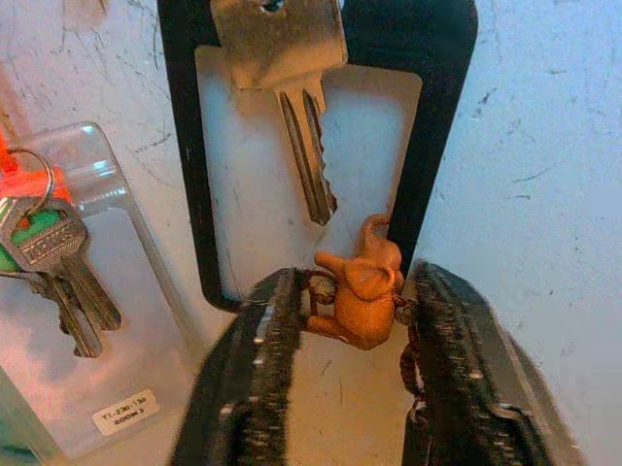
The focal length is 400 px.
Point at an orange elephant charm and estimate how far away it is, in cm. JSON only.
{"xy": [370, 279], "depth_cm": 9.6}
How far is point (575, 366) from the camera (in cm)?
11.8
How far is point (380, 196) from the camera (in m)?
0.106
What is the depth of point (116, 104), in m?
0.107
